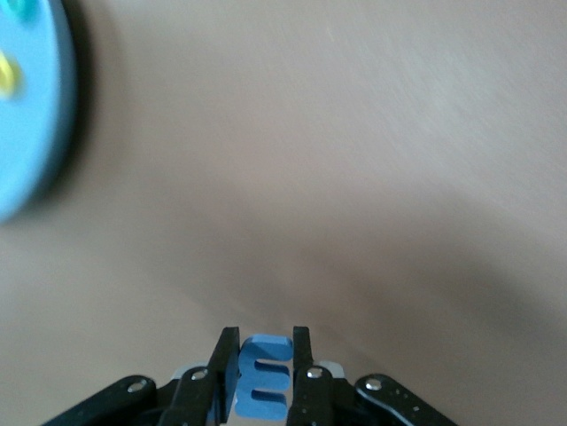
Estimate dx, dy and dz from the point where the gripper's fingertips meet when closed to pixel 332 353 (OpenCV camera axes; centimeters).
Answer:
(3.4, 0.7, 1.0)

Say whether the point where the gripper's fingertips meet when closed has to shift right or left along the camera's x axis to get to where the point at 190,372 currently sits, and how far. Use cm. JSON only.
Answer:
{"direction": "left", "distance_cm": 2.3}

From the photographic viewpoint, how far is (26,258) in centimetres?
24.8

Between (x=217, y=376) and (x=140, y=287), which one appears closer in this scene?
(x=217, y=376)

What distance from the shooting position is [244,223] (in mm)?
184

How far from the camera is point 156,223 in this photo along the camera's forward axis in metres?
0.20

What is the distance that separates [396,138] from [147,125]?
138 millimetres

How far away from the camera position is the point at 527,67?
0.13m

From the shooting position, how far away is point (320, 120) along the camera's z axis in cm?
16.3

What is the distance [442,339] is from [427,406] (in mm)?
64

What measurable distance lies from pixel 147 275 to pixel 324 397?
14.7cm

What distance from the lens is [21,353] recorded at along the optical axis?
0.26 meters

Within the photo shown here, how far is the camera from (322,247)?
0.558ft

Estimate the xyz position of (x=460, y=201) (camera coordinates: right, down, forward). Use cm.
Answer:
(7.5, -0.7, 14.6)

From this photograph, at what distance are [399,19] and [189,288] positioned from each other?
17.4 centimetres

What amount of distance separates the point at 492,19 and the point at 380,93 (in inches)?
1.94

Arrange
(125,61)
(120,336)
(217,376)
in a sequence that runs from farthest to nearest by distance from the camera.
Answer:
(120,336)
(125,61)
(217,376)

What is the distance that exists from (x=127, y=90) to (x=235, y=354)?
0.16 meters

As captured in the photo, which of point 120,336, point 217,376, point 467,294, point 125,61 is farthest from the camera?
point 120,336

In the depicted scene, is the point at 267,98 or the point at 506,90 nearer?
the point at 506,90

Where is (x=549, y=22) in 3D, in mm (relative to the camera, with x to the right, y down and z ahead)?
(99, -73, 129)

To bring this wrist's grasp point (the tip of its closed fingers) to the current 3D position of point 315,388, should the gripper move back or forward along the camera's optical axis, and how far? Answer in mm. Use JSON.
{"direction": "back", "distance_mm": 56}

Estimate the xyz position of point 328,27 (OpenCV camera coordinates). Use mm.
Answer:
(19, -87, 157)

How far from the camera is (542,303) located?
0.459 feet

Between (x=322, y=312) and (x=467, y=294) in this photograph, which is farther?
(x=322, y=312)

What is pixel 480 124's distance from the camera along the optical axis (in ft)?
0.46

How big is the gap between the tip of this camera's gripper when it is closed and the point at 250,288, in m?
0.03
